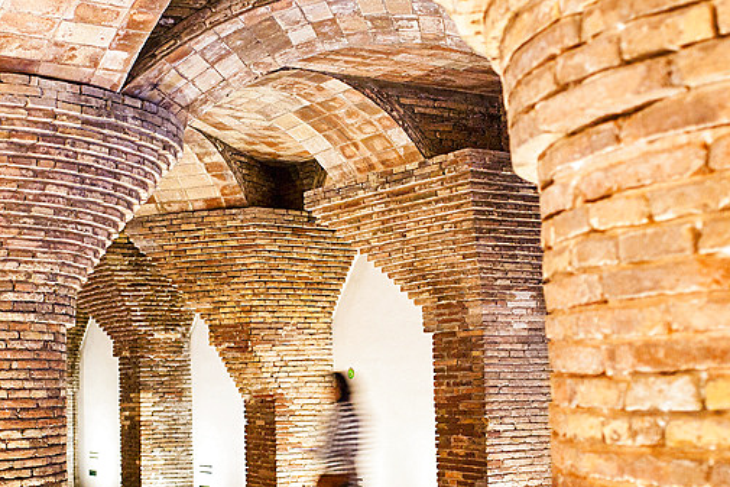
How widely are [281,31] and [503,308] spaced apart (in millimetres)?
3125

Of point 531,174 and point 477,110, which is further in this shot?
point 477,110

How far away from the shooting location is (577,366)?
82.4 inches

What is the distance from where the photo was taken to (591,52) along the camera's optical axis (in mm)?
2029

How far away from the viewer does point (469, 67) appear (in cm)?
828

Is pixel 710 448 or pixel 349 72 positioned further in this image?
pixel 349 72

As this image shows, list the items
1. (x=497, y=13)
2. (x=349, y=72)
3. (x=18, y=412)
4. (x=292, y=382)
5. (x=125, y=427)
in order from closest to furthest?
(x=497, y=13), (x=18, y=412), (x=349, y=72), (x=292, y=382), (x=125, y=427)

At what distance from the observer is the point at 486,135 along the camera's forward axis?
8.98 metres

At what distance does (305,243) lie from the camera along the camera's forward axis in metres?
10.8

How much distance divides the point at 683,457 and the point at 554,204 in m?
0.60

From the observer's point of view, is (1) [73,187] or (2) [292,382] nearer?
(1) [73,187]

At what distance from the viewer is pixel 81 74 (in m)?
6.22

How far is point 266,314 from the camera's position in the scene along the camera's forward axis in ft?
35.3

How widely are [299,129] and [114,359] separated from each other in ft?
25.1

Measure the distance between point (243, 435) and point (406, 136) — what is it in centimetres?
546

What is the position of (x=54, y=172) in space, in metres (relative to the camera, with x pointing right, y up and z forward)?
(-1.83, 0.42, 6.18)

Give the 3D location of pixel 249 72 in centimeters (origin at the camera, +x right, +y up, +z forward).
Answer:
(-76, 111, 700)

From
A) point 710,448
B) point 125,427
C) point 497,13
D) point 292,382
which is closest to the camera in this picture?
point 710,448

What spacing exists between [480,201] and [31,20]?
393cm

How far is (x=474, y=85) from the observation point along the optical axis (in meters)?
8.84

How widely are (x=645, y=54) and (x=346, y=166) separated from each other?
7.30m

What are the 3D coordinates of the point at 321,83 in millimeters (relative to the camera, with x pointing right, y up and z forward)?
(-343, 1242, 8342)

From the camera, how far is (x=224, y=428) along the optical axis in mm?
13013
